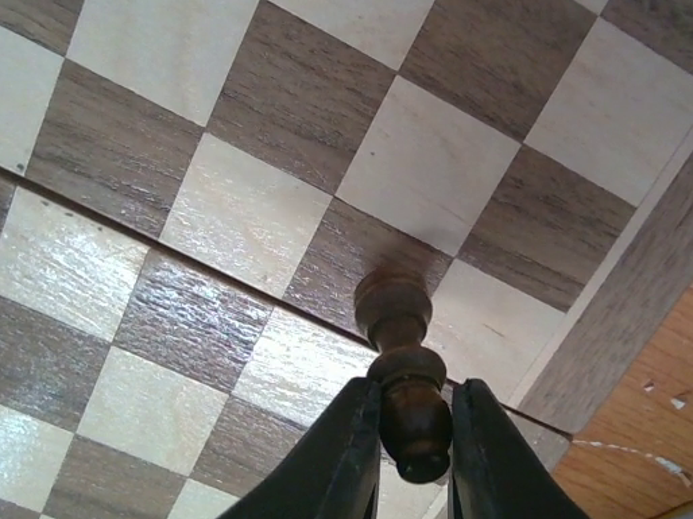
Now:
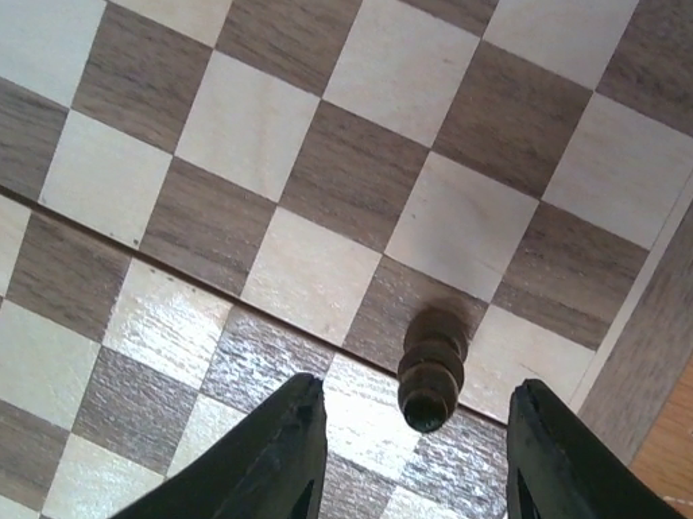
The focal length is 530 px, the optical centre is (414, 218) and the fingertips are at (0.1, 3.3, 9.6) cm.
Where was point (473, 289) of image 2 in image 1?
[437, 241]
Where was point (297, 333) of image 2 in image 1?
[229, 283]
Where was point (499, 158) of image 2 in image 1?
[479, 90]
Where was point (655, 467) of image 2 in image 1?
[605, 418]
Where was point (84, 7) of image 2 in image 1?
out of view
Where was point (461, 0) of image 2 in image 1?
out of view
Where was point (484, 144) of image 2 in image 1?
[463, 72]
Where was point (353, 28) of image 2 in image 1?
out of view
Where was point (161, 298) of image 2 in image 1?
[58, 237]
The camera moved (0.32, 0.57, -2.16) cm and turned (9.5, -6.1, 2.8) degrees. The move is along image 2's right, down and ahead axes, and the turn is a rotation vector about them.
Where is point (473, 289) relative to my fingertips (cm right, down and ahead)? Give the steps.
Same point in image 1: (437, 241)
Lens distortion: small
With the camera's turn undone = (437, 241) rotated by (-9.5, 6.1, -2.8) degrees = (499, 329)
Parallax in y = 329 - 289 = 40 px
Pixels from centre = 329 - 218 = 111 px
Depth = (focal length · move down - pixels from centre · move ahead) / parallax = (530 · 0.57 - 111 · (-2.16)) / 40 = (302.1 - (-239.76)) / 40 = 541.86 / 40 = 13.5 cm
Right of the camera = (x - centre x) · depth / focal length = (473 - 414) · 13.5 / 530 = 1.5 cm
Down from the camera = (y - centre y) · depth / focal length = (289 - 218) · 13.5 / 530 = 1.8 cm
Offset = (right, down, depth) - fingertips = (1.5, 1.8, 13.5) - (0.1, 3.3, 9.6) = (1.4, -1.5, 3.9) cm
Would the fingertips close on that exact spot? no
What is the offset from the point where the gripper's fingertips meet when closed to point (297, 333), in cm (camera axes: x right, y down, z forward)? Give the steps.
Same point in image 1: (229, 283)
Lens distortion: small
With the camera's turn undone = (229, 283) rotated by (-9.5, 6.1, -2.8) degrees = (290, 379)
Parallax in y = 379 - 333 = 46 px
Pixels from centre = 379 - 218 = 161 px
Depth = (focal length · move down - pixels from centre · move ahead) / parallax = (530 · 0.57 - 161 · (-2.16)) / 46 = (302.1 - (-347.76)) / 46 = 649.86 / 46 = 14.1 cm
Right of the camera = (x - centre x) · depth / focal length = (297 - 414) · 14.1 / 530 = -3.1 cm
Down from the camera = (y - centre y) · depth / focal length = (333 - 218) · 14.1 / 530 = 3.1 cm
Offset = (right, down, depth) - fingertips = (-3.1, 3.1, 14.1) - (0.1, 3.3, 9.6) = (-3.2, -0.2, 4.5) cm
Would the fingertips close on that exact spot? no
